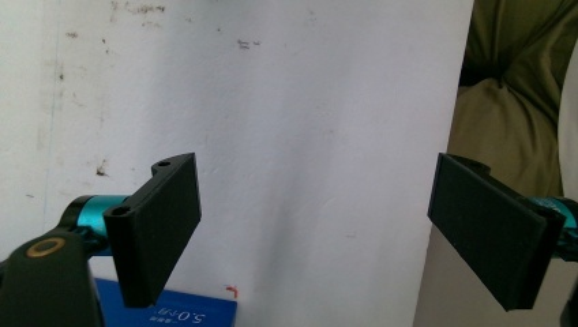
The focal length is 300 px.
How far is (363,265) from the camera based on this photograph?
23.3cm

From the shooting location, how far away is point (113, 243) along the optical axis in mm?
66

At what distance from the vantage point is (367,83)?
0.220 metres

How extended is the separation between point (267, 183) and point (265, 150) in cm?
2.5

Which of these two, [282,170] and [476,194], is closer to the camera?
[476,194]

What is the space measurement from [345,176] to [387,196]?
3.7 cm

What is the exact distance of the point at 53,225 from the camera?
0.229m

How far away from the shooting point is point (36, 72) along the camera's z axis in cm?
21.9

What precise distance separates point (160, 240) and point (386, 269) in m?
0.202

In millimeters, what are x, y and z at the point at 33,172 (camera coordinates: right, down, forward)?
(-197, 7, 226)

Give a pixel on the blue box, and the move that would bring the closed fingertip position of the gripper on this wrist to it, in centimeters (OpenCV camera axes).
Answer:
(168, 308), offset (-9.7, 9.8, 10.0)

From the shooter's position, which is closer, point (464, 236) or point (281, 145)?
point (464, 236)

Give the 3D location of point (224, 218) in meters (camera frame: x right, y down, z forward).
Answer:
(-0.050, 0.043, 0.230)

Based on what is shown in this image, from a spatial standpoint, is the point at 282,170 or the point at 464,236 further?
the point at 282,170

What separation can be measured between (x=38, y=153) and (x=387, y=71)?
0.890 feet

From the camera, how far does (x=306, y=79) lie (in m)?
0.220

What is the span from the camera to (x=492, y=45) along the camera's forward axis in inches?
15.30

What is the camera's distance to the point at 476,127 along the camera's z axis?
352 mm
